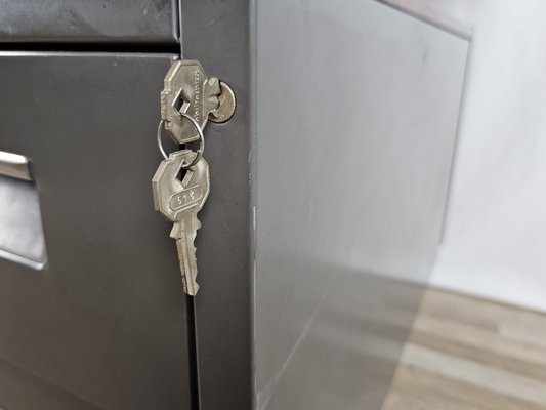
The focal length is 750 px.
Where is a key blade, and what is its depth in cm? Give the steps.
Position in the image: (187, 253)
Edge pixels: (186, 212), (191, 295)
Span in pixels = √((191 − 186)² + (295 − 212)²) = 83 px
Actual span ≈ 2.8 cm
Distance from the camera = focal length × actual span / span in pixels = 750 × 2.8 / 83 = 25.3 cm
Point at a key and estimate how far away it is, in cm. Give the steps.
Position in the image: (182, 207)
Edge pixels: (178, 151), (189, 294)
Span in pixels = √((189 − 178)² + (294 − 151)²) = 143 px
Actual span ≈ 4.6 cm
Distance from the camera = focal length × actual span / span in pixels = 750 × 4.6 / 143 = 24.1 cm
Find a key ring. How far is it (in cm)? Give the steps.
Position in the image: (200, 137)
Edge pixels: (158, 125), (203, 151)
Span in pixels = √((203 − 158)² + (151 − 125)²) = 52 px
Actual span ≈ 1.6 cm
Distance from the camera = focal length × actual span / span in pixels = 750 × 1.6 / 52 = 23.1 cm
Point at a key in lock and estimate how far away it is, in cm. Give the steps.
Position in the image: (193, 99)
Edge pixels: (178, 142), (202, 67)
Span in pixels = √((202 − 178)² + (142 − 67)²) = 79 px
Actual span ≈ 2.5 cm
Distance from the camera = focal length × actual span / span in pixels = 750 × 2.5 / 79 = 23.7 cm
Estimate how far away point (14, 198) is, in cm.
30.7
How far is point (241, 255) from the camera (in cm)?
25.0
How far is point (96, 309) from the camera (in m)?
0.294
